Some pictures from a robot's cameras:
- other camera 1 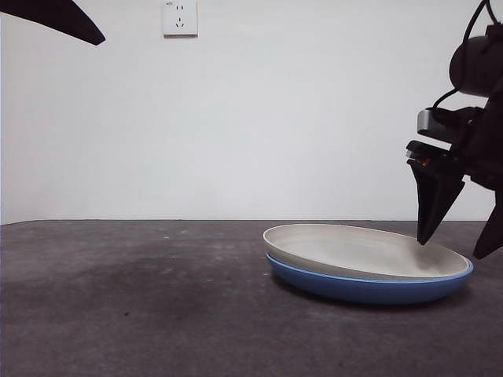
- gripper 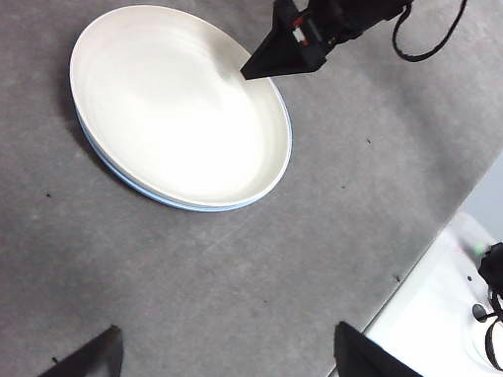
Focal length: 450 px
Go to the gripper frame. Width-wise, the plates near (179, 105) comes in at 20.7 centimeters.
